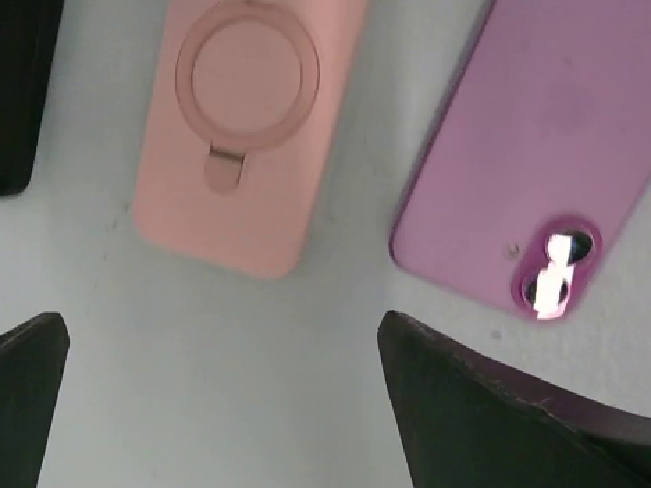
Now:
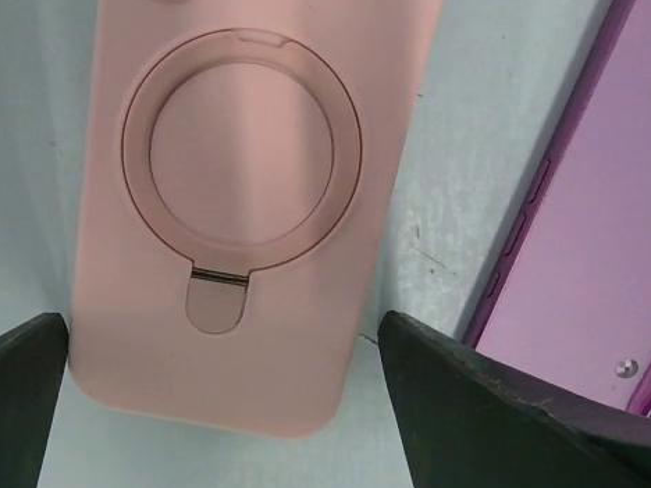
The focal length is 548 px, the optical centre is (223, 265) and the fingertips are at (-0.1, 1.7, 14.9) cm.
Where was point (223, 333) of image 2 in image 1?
[227, 194]
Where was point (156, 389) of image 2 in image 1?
[181, 234]
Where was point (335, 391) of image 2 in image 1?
[297, 246]
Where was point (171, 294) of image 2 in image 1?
[196, 165]
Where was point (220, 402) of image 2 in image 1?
[221, 249]
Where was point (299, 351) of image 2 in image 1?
[274, 215]
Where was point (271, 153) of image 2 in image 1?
[262, 76]
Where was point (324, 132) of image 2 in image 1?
[296, 64]
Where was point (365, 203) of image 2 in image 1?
[318, 113]
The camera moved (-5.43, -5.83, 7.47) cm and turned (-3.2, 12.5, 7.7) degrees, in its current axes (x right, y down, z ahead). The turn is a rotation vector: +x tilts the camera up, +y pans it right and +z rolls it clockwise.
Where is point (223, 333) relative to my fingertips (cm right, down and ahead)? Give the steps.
In image 1: (227, 194)
Lens distortion: small
Without the rotation = (227, 194) rotated by (3.2, -12.5, -7.7) degrees = (93, 169)
Parallax in y = 169 - 333 = -164 px
Pixels from centre = 169 - 265 = -96 px
Depth = (focal length * move down - pixels from centre * move ahead) / parallax = (548 * (-5.83) - (-96) * 7.47) / (-164) = (-3194.84 - (-717.12)) / (-164) = -2477.72 / (-164) = 15.1 cm
Right of the camera = (x - centre x) * depth / focal length = (223 - 223) * 15.1 / 548 = 0.0 cm
Down from the camera = (y - centre y) * depth / focal length = (333 - 265) * 15.1 / 548 = 1.9 cm
Offset = (right, down, depth) - fingertips = (0.0, 1.9, 15.1) - (-0.1, 1.7, 14.9) = (0.1, 0.2, 0.2) cm
Between the fingers? yes
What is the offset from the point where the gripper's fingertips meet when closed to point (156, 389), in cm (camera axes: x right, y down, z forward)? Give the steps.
In image 1: (181, 234)
Lens distortion: small
Without the rotation = (181, 234) rotated by (3.2, -12.5, -7.7) degrees = (50, 216)
Parallax in y = 216 - 389 = -173 px
Pixels from centre = 216 - 265 = -49 px
Depth = (focal length * move down - pixels from centre * move ahead) / parallax = (548 * (-5.83) - (-49) * 7.47) / (-173) = (-3194.84 - (-366.03)) / (-173) = -2828.81 / (-173) = 16.4 cm
Right of the camera = (x - centre x) * depth / focal length = (156 - 223) * 16.4 / 548 = -2.0 cm
Down from the camera = (y - centre y) * depth / focal length = (389 - 265) * 16.4 / 548 = 3.7 cm
Offset = (right, down, depth) - fingertips = (-2.0, 3.7, 16.4) - (-0.1, 1.7, 14.9) = (-1.9, 2.0, 1.5) cm
Between the fingers? no
